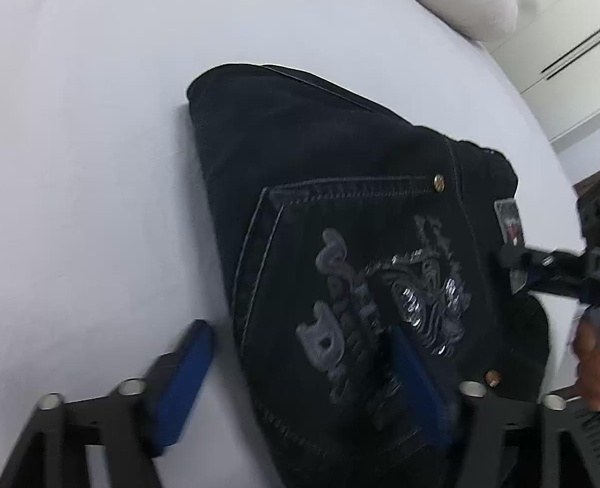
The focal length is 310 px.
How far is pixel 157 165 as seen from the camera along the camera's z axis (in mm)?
121

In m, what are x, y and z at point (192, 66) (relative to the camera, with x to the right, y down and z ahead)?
(-0.062, -0.102, 0.147)

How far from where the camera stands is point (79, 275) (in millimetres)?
92

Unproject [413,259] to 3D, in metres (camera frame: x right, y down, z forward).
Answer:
(0.053, 0.007, 0.137)

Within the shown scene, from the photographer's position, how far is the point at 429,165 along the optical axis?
0.16m

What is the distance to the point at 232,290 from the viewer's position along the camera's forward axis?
104mm

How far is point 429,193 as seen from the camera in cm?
15.4

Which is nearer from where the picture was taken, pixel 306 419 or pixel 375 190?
pixel 306 419

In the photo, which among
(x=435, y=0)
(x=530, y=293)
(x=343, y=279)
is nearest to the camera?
(x=343, y=279)

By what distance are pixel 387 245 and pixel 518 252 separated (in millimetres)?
128

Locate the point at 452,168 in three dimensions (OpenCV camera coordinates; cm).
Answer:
(9.4, -4.7, 16.9)

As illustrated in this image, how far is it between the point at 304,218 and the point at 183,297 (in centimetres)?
5.5

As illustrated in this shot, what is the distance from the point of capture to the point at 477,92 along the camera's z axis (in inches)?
17.51

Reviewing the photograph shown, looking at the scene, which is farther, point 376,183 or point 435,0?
point 435,0

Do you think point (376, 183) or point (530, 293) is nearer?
point (376, 183)

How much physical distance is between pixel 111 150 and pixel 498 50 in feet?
8.73

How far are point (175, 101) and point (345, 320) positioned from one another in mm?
131

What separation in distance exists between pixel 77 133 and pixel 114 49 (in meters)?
0.07

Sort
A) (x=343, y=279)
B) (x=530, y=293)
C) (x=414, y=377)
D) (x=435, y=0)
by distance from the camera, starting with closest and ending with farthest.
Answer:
(x=414, y=377) < (x=343, y=279) < (x=530, y=293) < (x=435, y=0)

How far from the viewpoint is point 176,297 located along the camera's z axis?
108 mm

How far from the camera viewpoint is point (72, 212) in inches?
3.77

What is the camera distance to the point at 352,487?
9.5 centimetres

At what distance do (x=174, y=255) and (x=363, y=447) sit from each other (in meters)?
0.11
